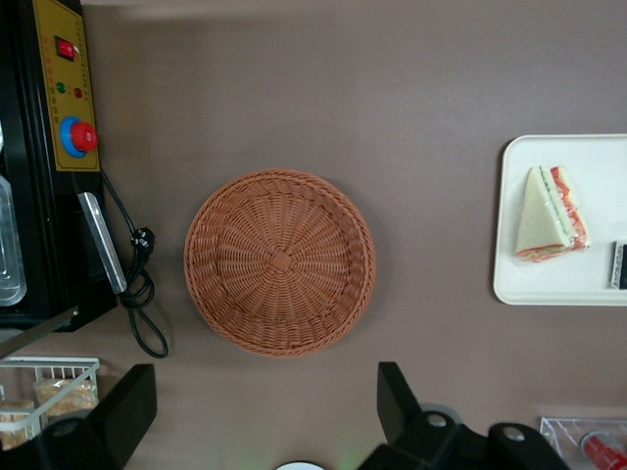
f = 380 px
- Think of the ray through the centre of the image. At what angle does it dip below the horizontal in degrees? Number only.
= 80
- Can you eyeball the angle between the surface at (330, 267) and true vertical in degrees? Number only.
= 84
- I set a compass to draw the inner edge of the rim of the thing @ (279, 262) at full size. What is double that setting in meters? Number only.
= 0.28
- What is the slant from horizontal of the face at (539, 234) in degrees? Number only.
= 71
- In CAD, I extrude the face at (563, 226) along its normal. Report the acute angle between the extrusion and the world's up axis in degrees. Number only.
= 38
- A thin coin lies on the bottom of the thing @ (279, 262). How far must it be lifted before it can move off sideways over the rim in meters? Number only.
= 0.05
